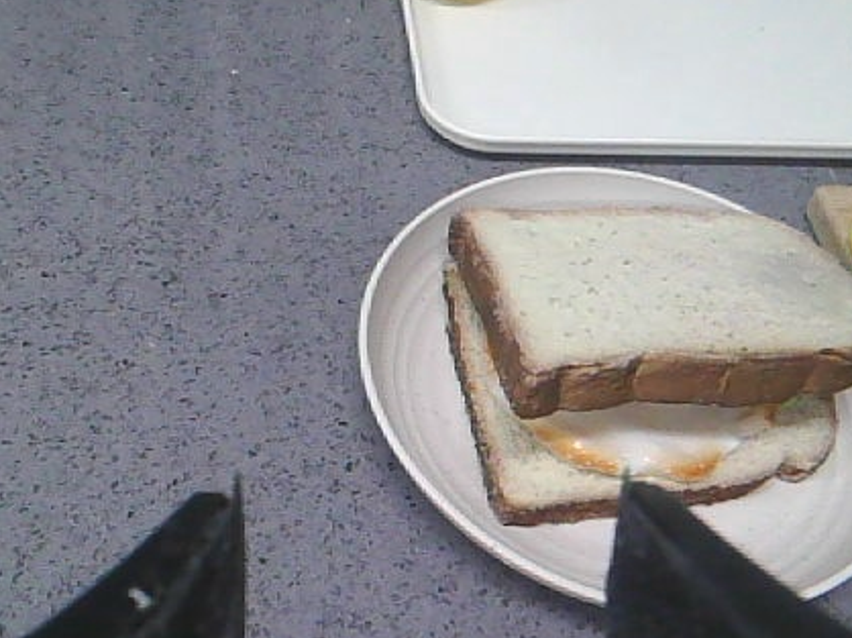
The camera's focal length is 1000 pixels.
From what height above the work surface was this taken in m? 0.291 meters.
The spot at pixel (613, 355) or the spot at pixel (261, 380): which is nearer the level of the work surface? The spot at pixel (261, 380).
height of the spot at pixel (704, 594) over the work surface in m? 0.210 meters.
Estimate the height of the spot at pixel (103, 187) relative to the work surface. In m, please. 0.000 meters.
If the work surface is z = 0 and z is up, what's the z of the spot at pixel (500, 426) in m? 0.017 meters.
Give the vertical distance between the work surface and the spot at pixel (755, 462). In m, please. 0.017 meters.
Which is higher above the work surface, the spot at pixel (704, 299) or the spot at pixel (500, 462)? The spot at pixel (704, 299).
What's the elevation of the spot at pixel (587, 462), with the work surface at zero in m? 0.021 meters.
